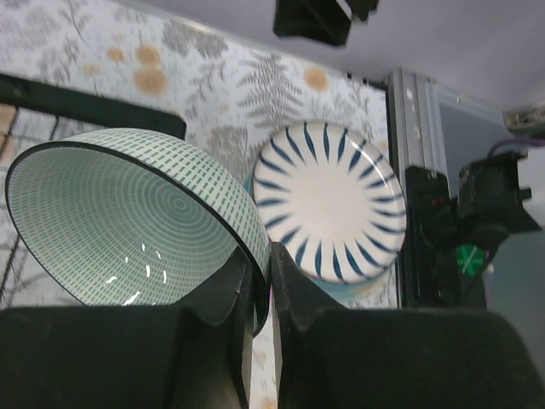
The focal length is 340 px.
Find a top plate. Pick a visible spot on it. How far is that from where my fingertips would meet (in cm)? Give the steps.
Where the fingertips would meet: at (262, 248), depth ~ 14.9 cm
Top plate: at (328, 195), depth ~ 40.2 cm
Forward = object depth - fingertip depth = 40.2 - 14.9 = 25.3 cm
Right of the fingertips ~ 7.6 cm
Down from the fingertips ~ -3.2 cm
Straight-line distance = sqrt(forward**2 + right**2 + down**2) = sqrt(25.3**2 + 7.6**2 + (-3.2)**2) = 26.6 cm
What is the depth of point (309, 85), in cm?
49.5
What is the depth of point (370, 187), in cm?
42.5
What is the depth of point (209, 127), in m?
0.42
